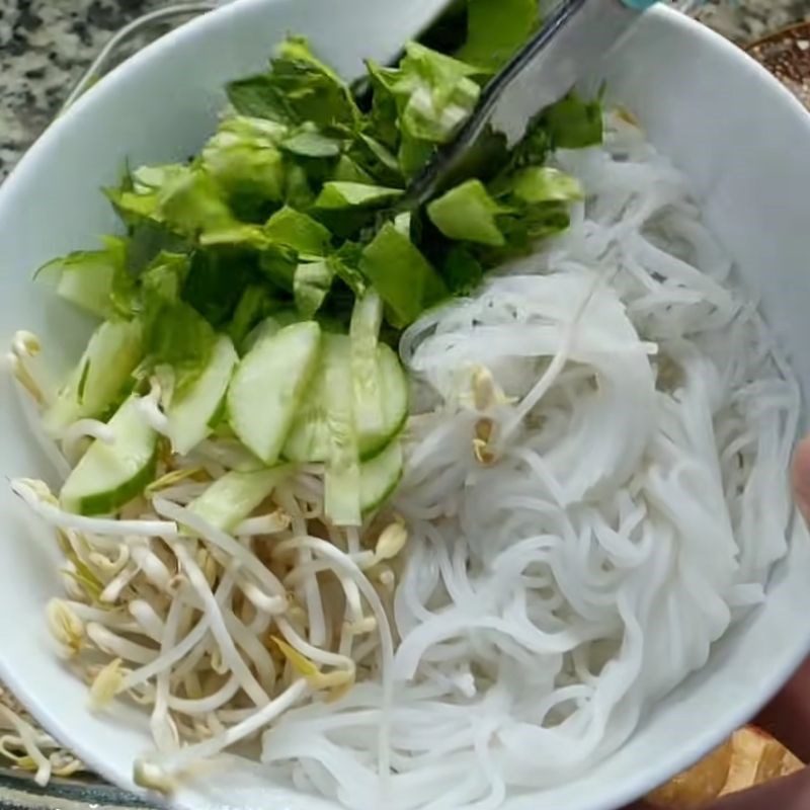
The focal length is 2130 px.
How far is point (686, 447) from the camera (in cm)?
43.3
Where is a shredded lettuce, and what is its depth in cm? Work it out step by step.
Location: (326, 198)
Edges: (71, 300), (597, 101)
Apparent size = √((597 − 71)² + (300 − 101)²) = 562 px
True size ≈ 11.5 cm
Distance = focal length × true size ÷ apparent size = 2130 × 11.5 ÷ 562 = 43.6 cm
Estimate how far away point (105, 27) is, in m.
0.568
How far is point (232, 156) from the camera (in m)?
0.435
